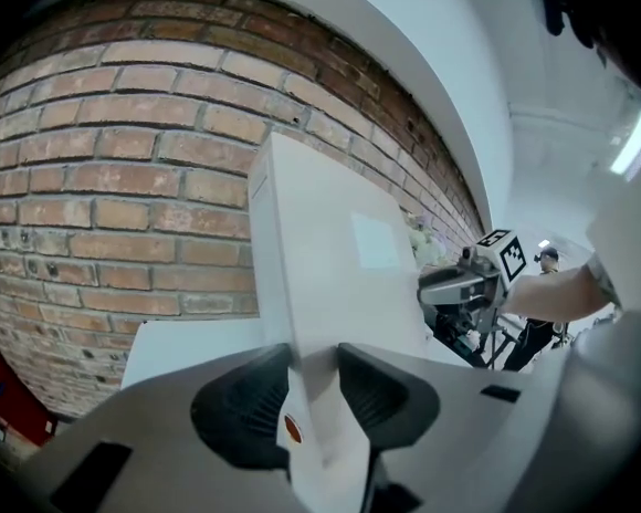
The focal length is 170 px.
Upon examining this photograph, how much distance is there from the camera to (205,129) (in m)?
0.207

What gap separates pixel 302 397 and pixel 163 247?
329 millimetres

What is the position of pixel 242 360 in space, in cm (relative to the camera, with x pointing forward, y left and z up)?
(6.5, 3.6, -4.9)

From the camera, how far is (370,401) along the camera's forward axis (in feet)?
0.213

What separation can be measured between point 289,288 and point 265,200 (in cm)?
6.3

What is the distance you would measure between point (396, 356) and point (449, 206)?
98.7 centimetres

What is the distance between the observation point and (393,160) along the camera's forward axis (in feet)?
1.456

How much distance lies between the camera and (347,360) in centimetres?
9.0

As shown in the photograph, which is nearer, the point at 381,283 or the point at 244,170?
the point at 381,283

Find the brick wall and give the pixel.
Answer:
(103, 197)

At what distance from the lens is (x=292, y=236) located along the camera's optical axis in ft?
0.347

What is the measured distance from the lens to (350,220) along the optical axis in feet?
0.441

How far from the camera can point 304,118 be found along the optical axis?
0.929 feet

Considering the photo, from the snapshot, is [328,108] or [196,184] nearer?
[196,184]

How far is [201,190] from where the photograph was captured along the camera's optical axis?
242mm

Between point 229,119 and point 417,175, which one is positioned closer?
point 229,119

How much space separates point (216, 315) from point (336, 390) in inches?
13.49

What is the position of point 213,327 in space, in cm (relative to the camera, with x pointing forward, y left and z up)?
(31.0, 23.3, -15.7)
